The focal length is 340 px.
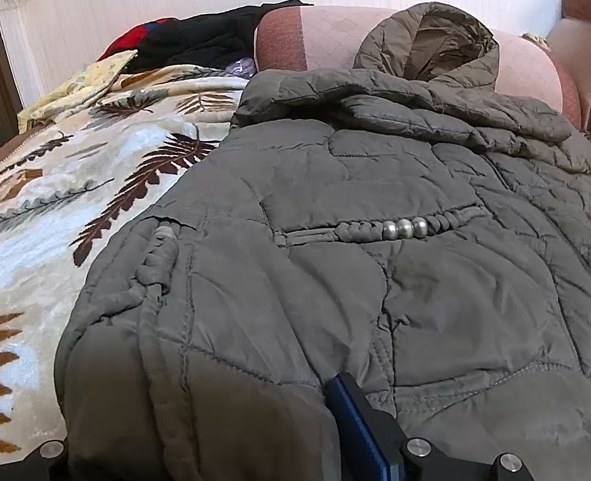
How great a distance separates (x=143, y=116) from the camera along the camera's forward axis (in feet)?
1.67

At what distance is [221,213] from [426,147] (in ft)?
0.67

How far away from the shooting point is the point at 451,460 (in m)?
0.07

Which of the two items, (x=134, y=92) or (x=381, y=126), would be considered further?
(x=134, y=92)

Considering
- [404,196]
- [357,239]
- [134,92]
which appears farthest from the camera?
[134,92]

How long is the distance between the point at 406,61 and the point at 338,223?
47.2 centimetres

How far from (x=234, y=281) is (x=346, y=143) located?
19.0 cm

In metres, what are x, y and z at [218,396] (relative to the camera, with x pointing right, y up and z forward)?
(-0.018, -0.038, 0.074)

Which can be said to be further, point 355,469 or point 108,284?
point 108,284

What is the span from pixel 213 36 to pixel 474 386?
0.85 meters

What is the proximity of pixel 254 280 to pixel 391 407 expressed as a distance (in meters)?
0.07

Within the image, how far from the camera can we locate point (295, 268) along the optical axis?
14.1 cm

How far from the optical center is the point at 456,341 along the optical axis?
108 mm

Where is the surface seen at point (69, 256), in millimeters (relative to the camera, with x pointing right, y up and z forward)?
(-153, -7, 195)

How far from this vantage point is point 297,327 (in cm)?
11.2

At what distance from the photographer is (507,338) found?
106 mm

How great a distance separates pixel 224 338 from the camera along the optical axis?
3.68 inches

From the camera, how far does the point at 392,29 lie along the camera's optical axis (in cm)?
47.9

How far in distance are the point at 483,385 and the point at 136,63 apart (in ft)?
2.93

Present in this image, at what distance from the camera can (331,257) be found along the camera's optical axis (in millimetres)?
149

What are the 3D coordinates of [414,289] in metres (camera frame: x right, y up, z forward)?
(0.049, -0.018, 0.131)

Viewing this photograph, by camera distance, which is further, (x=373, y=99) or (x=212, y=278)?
(x=373, y=99)

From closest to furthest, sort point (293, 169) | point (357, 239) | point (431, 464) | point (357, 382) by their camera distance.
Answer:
point (431, 464), point (357, 382), point (357, 239), point (293, 169)
